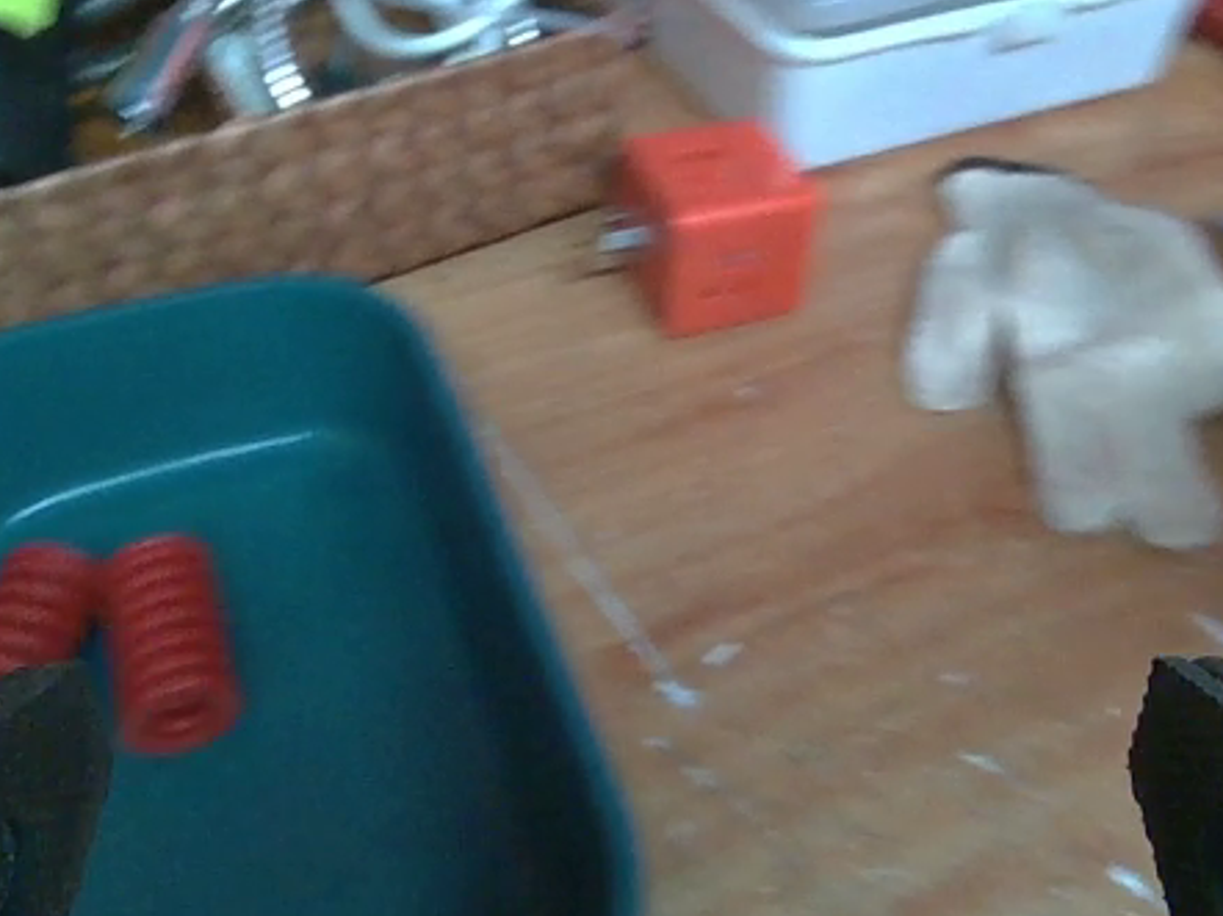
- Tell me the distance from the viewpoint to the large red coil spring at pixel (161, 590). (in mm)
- The large red coil spring at pixel (161, 590) has a depth from the camera of 291 mm.
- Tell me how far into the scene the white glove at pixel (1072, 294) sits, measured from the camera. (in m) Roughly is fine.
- From where the picture was taken, the white glove at pixel (1072, 294) is about 0.42 m away.
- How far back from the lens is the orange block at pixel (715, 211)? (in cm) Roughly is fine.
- The orange block at pixel (715, 211) appears at a camera distance of 38 cm.
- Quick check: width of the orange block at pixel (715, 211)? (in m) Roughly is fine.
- The real width of the orange block at pixel (715, 211) is roughly 0.07 m.
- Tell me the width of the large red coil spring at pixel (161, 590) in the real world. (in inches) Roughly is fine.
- In reality, the large red coil spring at pixel (161, 590) is 1 in wide.
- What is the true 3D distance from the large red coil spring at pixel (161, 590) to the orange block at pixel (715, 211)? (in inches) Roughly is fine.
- The 3D distance between the large red coil spring at pixel (161, 590) and the orange block at pixel (715, 211) comes to 9 in.
